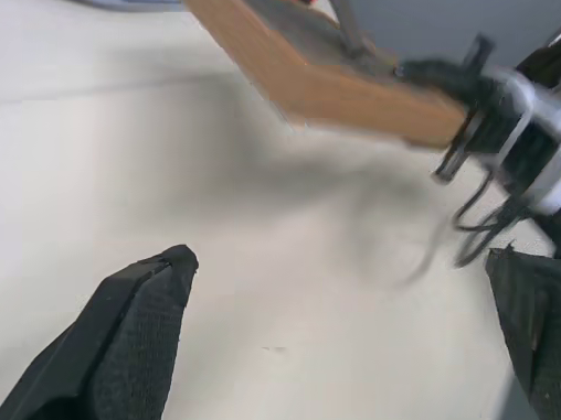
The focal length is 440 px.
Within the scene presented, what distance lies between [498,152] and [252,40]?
7.57 inches

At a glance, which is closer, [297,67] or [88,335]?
[88,335]

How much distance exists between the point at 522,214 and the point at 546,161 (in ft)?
0.145

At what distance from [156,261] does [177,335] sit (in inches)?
0.66

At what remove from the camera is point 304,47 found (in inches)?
7.03

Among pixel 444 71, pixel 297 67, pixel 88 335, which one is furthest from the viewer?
pixel 444 71

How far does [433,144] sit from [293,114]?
122mm

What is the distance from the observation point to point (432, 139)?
25.2 centimetres

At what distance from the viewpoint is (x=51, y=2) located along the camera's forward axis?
0.369m

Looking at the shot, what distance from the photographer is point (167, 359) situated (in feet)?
0.284

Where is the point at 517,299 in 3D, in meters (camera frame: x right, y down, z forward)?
(0.048, 0.018, 0.085)

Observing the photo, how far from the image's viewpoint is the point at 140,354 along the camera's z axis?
0.239 ft

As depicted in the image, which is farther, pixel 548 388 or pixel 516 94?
pixel 516 94

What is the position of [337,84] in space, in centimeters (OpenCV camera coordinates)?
(2.2, -4.9, 17.0)

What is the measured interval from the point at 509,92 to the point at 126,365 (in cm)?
28.7

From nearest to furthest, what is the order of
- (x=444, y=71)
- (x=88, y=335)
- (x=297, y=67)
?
(x=88, y=335), (x=297, y=67), (x=444, y=71)

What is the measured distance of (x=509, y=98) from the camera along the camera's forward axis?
0.273m

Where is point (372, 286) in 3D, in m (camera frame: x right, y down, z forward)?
(0.076, 0.062, 0.351)

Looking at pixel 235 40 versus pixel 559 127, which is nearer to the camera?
pixel 235 40

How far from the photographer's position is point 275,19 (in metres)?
0.199

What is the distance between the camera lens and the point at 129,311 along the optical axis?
7.0cm

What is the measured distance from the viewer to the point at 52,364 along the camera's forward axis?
6.1 centimetres
